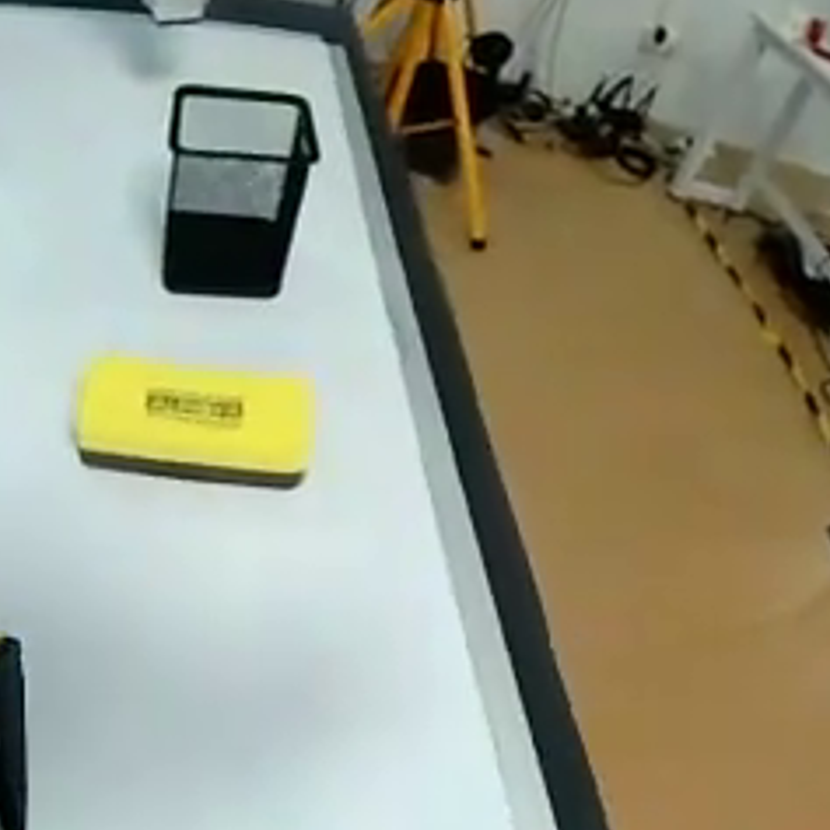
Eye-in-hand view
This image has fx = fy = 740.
the basket @ (253, 159) depth from viewpoint = 36.2 cm
estimated 3D distance, the yellow eraser @ (152, 418) to the basket @ (253, 159) = 14.0 cm
the basket @ (253, 159) maximum length = 11.9 cm
